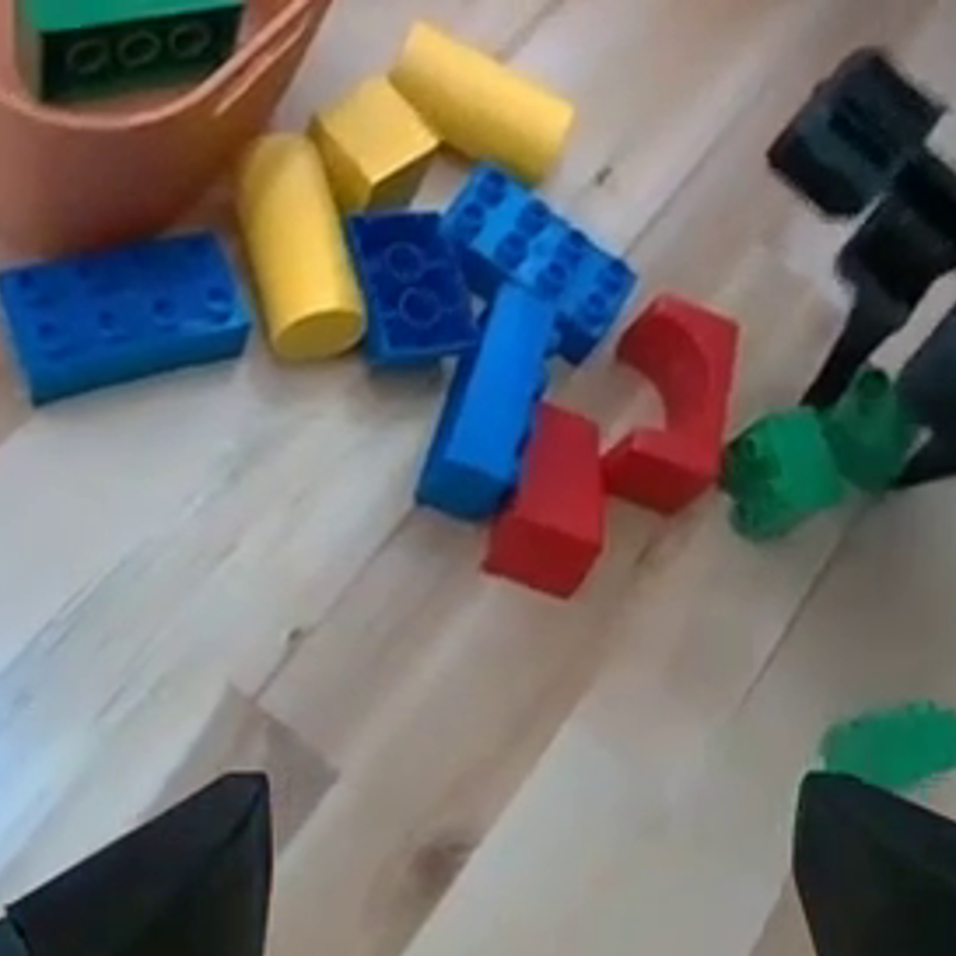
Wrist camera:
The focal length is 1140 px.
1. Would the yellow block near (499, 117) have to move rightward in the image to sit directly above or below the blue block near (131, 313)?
no
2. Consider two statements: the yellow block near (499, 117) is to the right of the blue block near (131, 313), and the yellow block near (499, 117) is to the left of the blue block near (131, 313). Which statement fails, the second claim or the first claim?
the second claim
